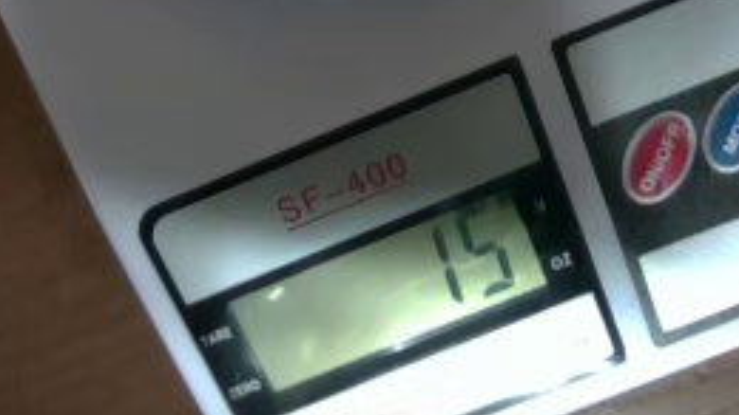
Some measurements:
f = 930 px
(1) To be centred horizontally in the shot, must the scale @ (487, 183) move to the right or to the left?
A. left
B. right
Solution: A
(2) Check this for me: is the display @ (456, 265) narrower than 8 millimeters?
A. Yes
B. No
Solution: B
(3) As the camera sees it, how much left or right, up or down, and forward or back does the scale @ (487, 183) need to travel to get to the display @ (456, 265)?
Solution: left by 5 millimeters; down by 13 millimeters; forward by 4 millimeters
